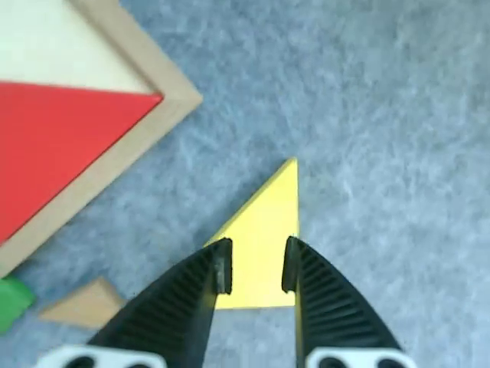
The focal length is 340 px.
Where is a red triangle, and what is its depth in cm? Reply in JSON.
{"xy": [55, 128], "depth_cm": 13.2}
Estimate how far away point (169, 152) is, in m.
0.146
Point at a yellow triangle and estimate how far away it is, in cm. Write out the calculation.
Position in the image: (259, 229)
Edges: (215, 234), (298, 233)
Apparent size = √((298 - 215)² + (234 - 233)²) = 83 px
Physical size ≈ 3.7 cm
Depth = focal length · physical size / apparent size = 340 · 3.7 / 83 = 15.2 cm
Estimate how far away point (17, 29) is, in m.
0.128
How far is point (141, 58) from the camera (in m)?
0.127
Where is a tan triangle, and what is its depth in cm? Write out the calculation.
Position in the image: (93, 304)
Edges: (72, 293), (92, 327)
Apparent size = √((92 - 72)² + (327 - 293)²) = 39 px
Physical size ≈ 1.9 cm
Depth = focal length · physical size / apparent size = 340 · 1.9 / 39 = 16.6 cm
